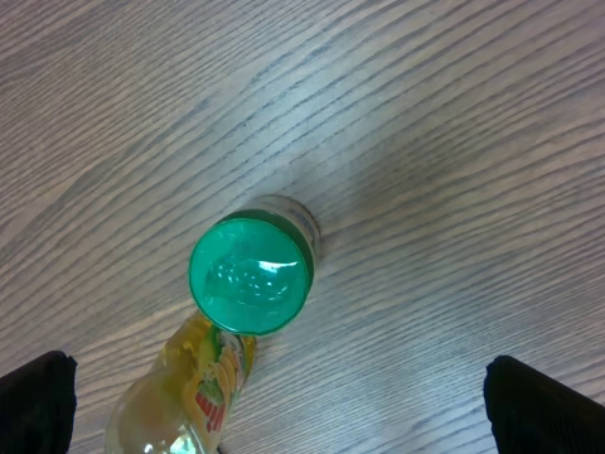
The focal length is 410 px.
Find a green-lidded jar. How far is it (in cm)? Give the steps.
Position in the image: (256, 252)
Endpoints: (196, 244), (311, 282)
Size in the image = sqrt((311 - 196)**2 + (282 - 244)**2) = 121 px
Actual size ~ 6.3 cm
Distance = focal length * actual size / size in the image = 410 * 6.3 / 121 = 21.3 cm
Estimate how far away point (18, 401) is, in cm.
7.5
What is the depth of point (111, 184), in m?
0.302
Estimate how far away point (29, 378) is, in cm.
7.9
